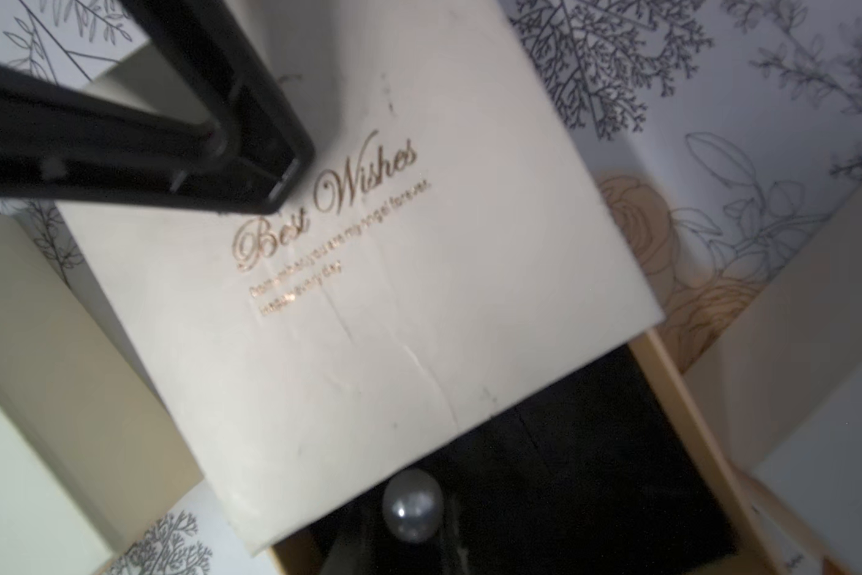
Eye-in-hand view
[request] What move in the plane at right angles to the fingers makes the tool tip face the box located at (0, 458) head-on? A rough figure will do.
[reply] 3 inches to the left, 1 inch up
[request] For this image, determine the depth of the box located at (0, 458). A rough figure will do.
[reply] 3 inches
